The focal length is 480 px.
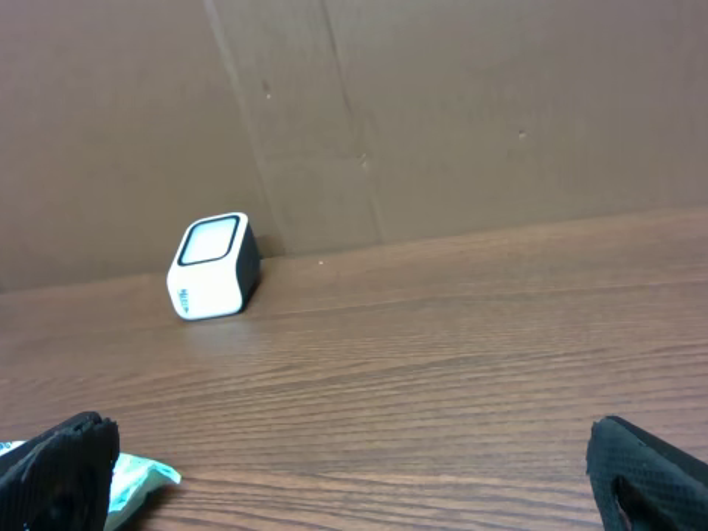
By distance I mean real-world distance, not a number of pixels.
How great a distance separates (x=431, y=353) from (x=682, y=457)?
346 mm

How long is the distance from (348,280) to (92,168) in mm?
455

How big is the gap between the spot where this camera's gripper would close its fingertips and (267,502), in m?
0.26

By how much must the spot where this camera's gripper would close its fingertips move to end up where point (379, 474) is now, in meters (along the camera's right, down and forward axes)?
(0.016, 0.103, 0.219)

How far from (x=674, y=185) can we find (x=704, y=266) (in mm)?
148

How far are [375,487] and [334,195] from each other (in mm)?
416

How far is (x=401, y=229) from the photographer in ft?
2.12

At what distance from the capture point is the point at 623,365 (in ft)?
1.13

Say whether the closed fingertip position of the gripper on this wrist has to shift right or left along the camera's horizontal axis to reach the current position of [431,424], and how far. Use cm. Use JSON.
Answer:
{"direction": "right", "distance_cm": 5.4}

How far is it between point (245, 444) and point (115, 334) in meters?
0.33

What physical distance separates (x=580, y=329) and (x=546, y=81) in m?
0.28

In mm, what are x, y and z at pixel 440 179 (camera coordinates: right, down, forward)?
(109, -108, 599)

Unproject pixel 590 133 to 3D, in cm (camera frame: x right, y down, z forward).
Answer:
(26.7, -14.9, 53.1)

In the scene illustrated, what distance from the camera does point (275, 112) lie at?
61.0 centimetres

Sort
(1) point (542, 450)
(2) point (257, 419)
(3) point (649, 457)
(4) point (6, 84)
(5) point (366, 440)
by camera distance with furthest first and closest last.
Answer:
(4) point (6, 84)
(2) point (257, 419)
(5) point (366, 440)
(1) point (542, 450)
(3) point (649, 457)

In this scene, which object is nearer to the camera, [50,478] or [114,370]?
[50,478]

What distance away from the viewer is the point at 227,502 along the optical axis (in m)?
0.32

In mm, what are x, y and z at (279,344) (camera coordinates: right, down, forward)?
(-75, 80, 487)

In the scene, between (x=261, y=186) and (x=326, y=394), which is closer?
(x=326, y=394)

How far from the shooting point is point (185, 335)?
0.56 m

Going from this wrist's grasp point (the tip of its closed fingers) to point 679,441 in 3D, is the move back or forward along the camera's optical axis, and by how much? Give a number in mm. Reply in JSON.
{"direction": "forward", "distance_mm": 184}

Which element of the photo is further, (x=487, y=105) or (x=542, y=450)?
(x=487, y=105)

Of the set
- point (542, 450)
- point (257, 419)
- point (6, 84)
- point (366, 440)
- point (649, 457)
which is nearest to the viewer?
point (649, 457)

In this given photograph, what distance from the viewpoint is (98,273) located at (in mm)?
840

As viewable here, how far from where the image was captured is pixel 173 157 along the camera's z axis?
26.84 inches

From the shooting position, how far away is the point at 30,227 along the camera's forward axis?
834 millimetres

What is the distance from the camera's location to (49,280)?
88.9cm
